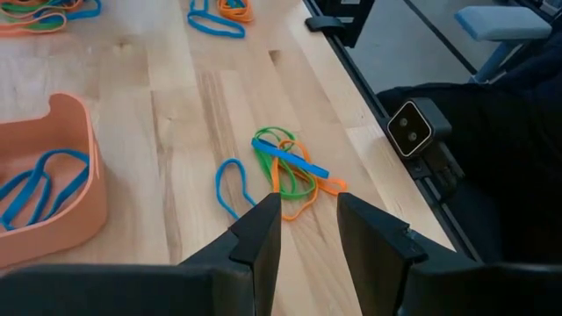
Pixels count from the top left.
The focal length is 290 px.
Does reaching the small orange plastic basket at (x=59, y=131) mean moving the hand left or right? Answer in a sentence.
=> Compared with the jaws, the small orange plastic basket is off to the left.
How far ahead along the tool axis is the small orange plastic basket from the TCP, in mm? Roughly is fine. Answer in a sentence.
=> Measured along the approach axis, the fingertips are short of the small orange plastic basket by 114 millimeters.
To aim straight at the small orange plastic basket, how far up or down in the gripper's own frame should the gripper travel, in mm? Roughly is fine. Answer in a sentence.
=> The vertical component of the small orange plastic basket's offset from the gripper axis, in the wrist image, is 3 millimeters up.
